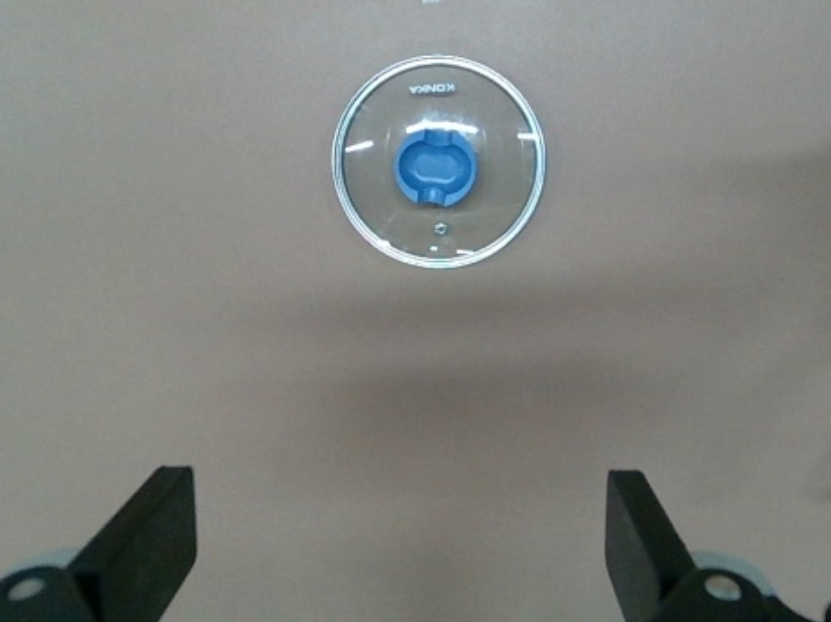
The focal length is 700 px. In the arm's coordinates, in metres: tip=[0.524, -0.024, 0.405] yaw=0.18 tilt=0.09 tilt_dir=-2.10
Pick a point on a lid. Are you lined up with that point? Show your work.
Lid: at (443, 159)
Where the gripper would land: (463, 218)
Error right in the picture ≈ -0.013 m
Error up in the picture ≈ 0.051 m
Picture right, in the arm's axes = (cos(yaw), sin(yaw)) = (cos(0.18), sin(0.18)) = (0.984, 0.179)
Picture up, in the arm's axes = (-sin(yaw), cos(yaw)) = (-0.179, 0.984)
Move = error right × picture right + error up × picture up = -0.013 × (0.984, 0.179) + 0.051 × (-0.179, 0.984) = (-0.022, 0.048) m
Goal = tip + move = (0.524, -0.024) + (-0.022, 0.048) = (0.502, 0.024) m
Distance to move = √((-0.022)² + 0.048²) = 0.053 m
Lined up (within 0.02 m)? 0.053 ≥ 0.02, so no
